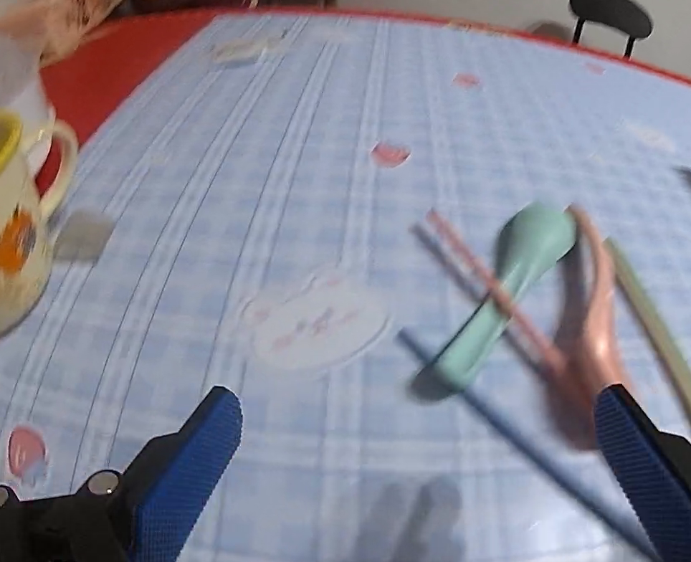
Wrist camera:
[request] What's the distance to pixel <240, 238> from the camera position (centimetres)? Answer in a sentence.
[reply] The range from the camera to pixel <240, 238> is 23.1 cm.
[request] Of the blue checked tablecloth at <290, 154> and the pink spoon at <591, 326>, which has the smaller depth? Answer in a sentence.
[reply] Looking at the blue checked tablecloth at <290, 154> and the pink spoon at <591, 326>, what sits nearer the lens is the pink spoon.
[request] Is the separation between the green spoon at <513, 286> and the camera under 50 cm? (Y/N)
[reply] Y
